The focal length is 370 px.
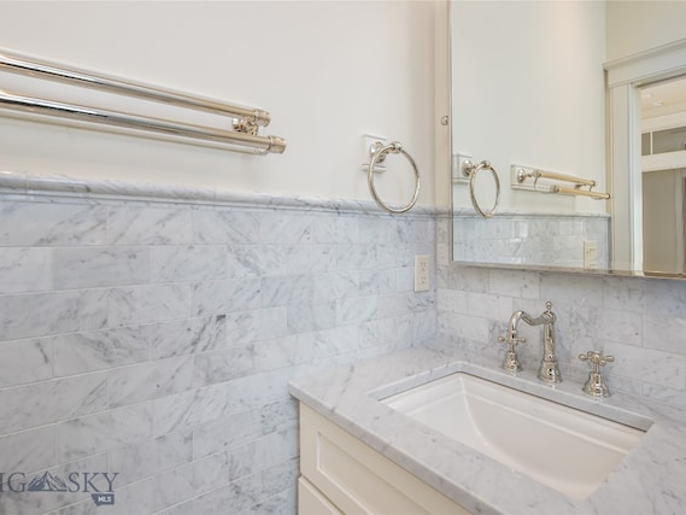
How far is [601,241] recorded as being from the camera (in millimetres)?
809

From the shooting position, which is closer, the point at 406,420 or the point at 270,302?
the point at 406,420

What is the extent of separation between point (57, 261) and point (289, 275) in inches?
17.4

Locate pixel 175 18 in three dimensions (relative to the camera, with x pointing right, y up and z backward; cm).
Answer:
(-34, 49, -77)

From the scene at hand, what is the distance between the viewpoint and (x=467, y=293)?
1.13 metres

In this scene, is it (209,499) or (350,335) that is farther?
(350,335)

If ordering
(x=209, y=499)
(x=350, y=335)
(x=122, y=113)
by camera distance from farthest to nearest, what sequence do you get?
1. (x=350, y=335)
2. (x=209, y=499)
3. (x=122, y=113)

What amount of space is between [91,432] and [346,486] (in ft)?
1.61

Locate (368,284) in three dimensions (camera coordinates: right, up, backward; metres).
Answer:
(0.07, -0.08, -1.05)

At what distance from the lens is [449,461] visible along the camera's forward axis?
569 mm

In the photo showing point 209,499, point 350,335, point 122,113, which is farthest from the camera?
point 350,335

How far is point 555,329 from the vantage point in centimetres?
92

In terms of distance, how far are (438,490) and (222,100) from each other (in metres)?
0.85

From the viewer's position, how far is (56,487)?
66 centimetres

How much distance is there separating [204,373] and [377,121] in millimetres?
806

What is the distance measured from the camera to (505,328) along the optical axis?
3.36 feet

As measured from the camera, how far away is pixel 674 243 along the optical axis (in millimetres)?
696

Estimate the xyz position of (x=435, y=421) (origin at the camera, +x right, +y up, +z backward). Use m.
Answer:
(0.23, -0.40, -0.89)

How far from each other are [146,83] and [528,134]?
3.11 feet

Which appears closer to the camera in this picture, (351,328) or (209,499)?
(209,499)

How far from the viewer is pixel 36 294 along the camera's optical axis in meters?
0.65

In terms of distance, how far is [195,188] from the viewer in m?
0.77

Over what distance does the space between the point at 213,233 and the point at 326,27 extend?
62 cm
